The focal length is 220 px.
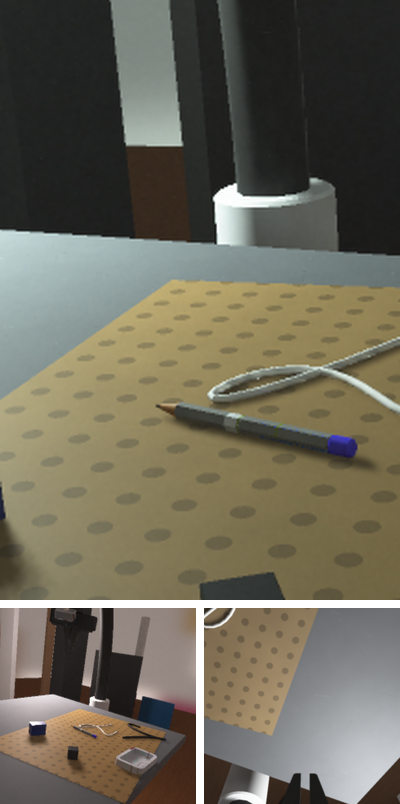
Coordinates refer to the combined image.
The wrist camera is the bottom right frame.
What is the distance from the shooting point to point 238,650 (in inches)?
11.79

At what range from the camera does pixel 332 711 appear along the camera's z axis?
0.352m

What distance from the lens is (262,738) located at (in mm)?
373

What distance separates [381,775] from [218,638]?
0.372 meters

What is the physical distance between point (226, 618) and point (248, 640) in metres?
0.037

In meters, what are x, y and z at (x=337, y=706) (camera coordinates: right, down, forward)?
(0.056, 0.001, 0.348)

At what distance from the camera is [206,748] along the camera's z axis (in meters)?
0.379

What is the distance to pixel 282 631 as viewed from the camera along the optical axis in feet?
0.949

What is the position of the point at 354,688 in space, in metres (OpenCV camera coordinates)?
(0.081, -0.027, 0.334)

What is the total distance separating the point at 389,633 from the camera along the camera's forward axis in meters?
0.296

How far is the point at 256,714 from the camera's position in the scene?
13.72 inches

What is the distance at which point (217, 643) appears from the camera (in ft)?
0.965

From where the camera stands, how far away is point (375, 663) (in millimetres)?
316

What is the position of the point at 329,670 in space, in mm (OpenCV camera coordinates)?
(40, -52, 319)
